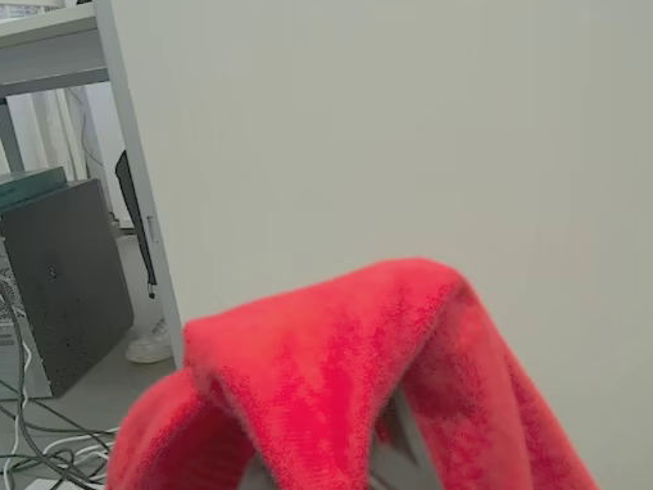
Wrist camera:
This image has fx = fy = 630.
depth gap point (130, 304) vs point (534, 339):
123.7 cm
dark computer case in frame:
Yes
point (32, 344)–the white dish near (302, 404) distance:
Not in this picture
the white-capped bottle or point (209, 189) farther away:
No white-capped bottle in view
